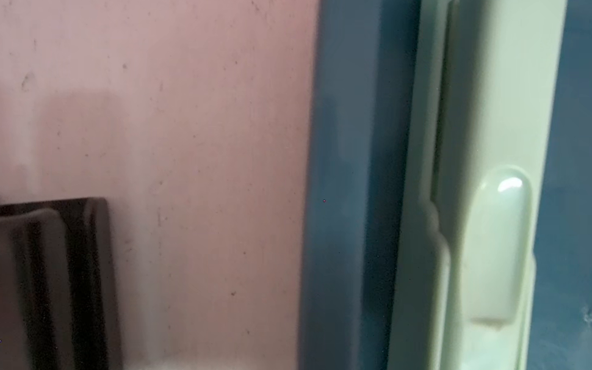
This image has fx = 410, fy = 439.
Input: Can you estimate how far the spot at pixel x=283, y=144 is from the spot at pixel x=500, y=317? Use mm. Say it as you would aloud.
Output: seventy-two millimetres
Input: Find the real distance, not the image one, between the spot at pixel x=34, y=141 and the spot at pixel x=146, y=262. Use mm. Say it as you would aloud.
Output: forty-one millimetres
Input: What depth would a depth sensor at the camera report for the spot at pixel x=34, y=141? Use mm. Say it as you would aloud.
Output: one hundred nine millimetres
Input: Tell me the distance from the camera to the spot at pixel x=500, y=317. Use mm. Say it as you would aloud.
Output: one hundred three millimetres
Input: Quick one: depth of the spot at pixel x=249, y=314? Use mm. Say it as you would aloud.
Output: one hundred twenty-one millimetres
